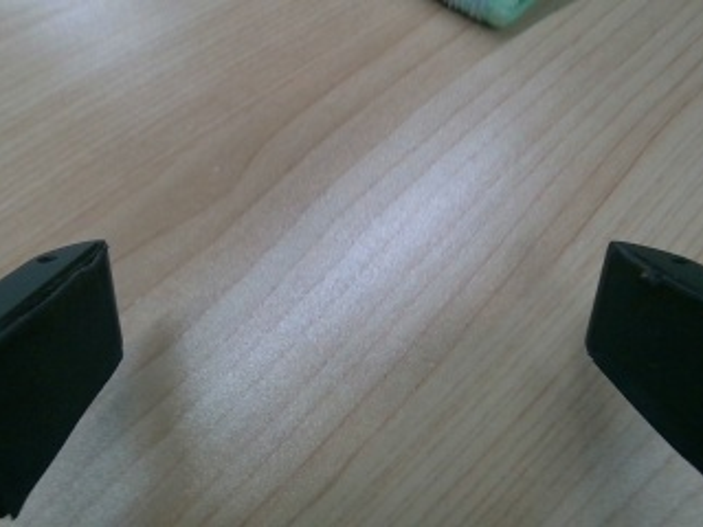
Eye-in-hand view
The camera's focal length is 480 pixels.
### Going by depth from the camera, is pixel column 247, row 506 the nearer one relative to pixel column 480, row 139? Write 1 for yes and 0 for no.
1

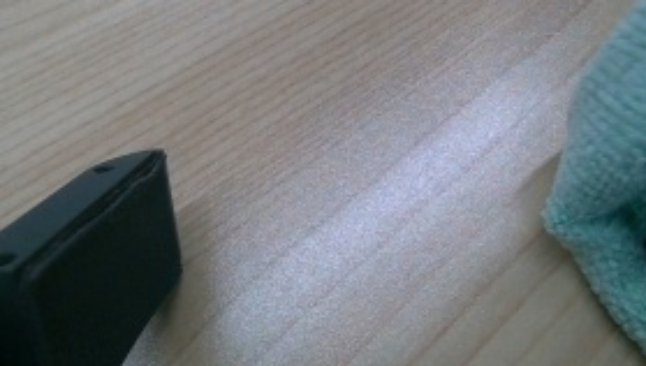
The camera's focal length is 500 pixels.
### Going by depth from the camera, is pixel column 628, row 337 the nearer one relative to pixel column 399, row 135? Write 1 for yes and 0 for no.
1

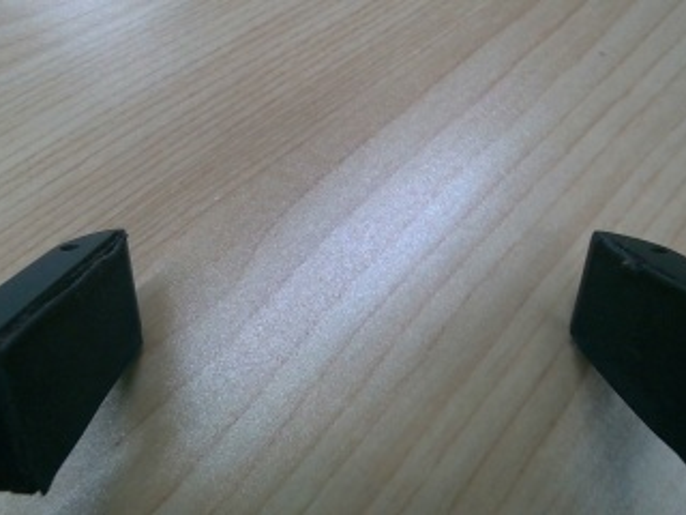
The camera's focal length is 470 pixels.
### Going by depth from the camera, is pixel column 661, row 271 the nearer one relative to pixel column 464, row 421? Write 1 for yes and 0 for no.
1

